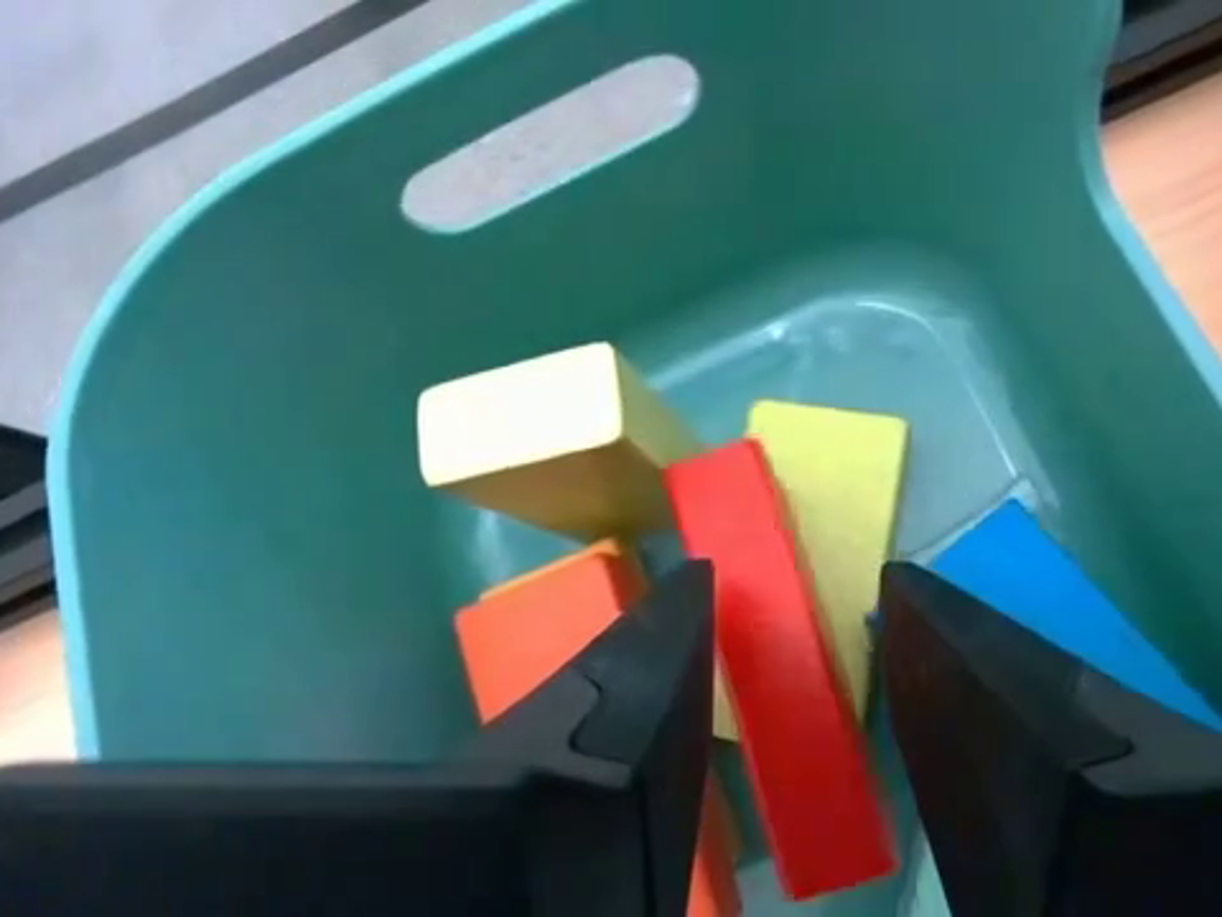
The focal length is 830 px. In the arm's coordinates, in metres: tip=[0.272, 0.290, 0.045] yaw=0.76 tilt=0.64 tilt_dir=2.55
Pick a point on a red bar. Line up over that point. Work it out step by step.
Red bar: at (775, 635)
Spot straight below the gripper: (796, 611)
Error right in the image ~ -0.003 m
Error up in the image ~ -0.003 m
Image right, in the arm's axes = (cos(yaw), sin(yaw)) = (cos(0.76), sin(0.76)) = (0.725, 0.689)
Image up, in the arm's axes = (-sin(yaw), cos(yaw)) = (-0.689, 0.725)
Move = error right * image right + error up * image up = -0.003 * (0.725, 0.689) + (-0.003) * (-0.689, 0.725) = (0.000, -0.004) m
Goal = tip + move = (0.272, 0.290) + (0.000, -0.004) = (0.272, 0.286) m
Length of the move = sqrt(0.000**2 + (-0.004)**2) = 0.004 m
Lined up before moving (within 0.02 m)? 0.004 < 0.02, so yes
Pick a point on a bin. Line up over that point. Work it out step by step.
Bin: at (202, 459)
Spot straight below the gripper: (796, 611)
Error right in the image ~ -0.084 m
Error up in the image ~ 0.022 m
Image right, in the arm's axes = (cos(yaw), sin(yaw)) = (cos(0.76), sin(0.76)) = (0.725, 0.689)
Image up, in the arm's axes = (-sin(yaw), cos(yaw)) = (-0.689, 0.725)
Move = error right * image right + error up * image up = -0.084 * (0.725, 0.689) + 0.022 * (-0.689, 0.725) = (-0.076, -0.042) m
Goal = tip + move = (0.272, 0.290) + (-0.076, -0.042) = (0.196, 0.248) m
Length of the move = sqrt((-0.076)**2 + (-0.042)**2) = 0.087 m
Lined up before moving (within 0.02 m)? 0.087 >= 0.02, so no
